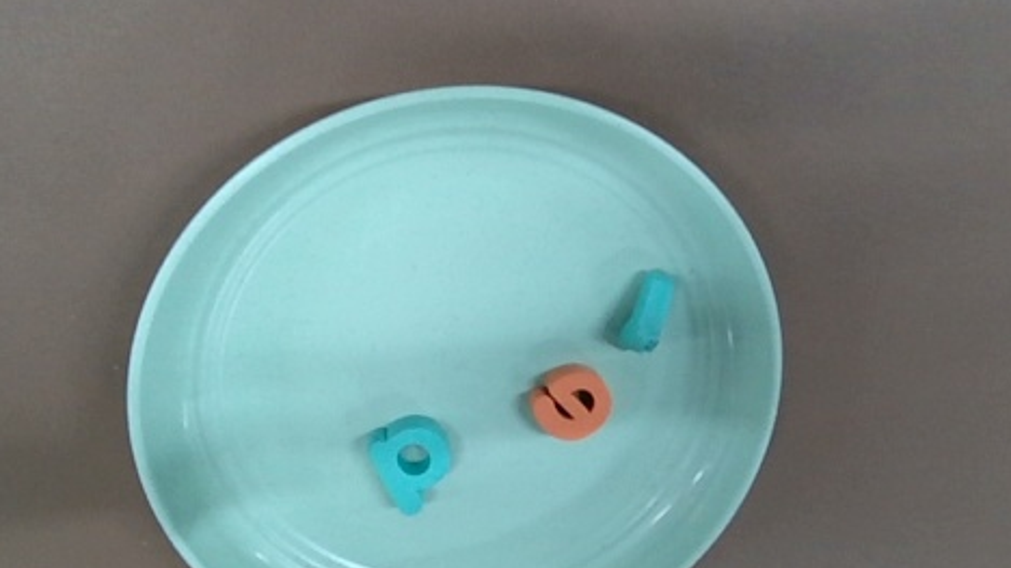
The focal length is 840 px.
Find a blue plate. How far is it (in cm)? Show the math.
Pixel: (428, 249)
Opposite edges: (130, 377), (778, 377)
Size in pixels = 778 - 130 = 648 px
Actual size ~ 19.5 cm
Depth = focal length * actual size / size in pixels = 840 * 19.5 / 648 = 25.3 cm
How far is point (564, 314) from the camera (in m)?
0.271
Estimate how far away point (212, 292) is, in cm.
23.5
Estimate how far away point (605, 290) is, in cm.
27.0
